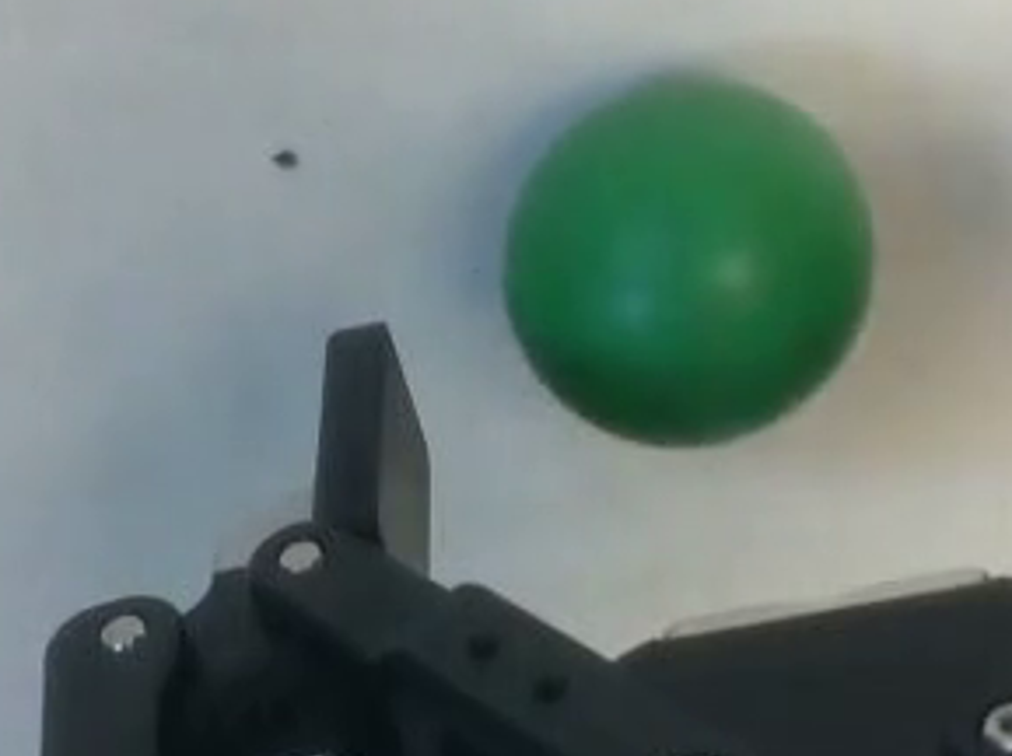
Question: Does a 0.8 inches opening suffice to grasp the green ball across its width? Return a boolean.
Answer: false

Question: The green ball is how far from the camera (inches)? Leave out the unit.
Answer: 9

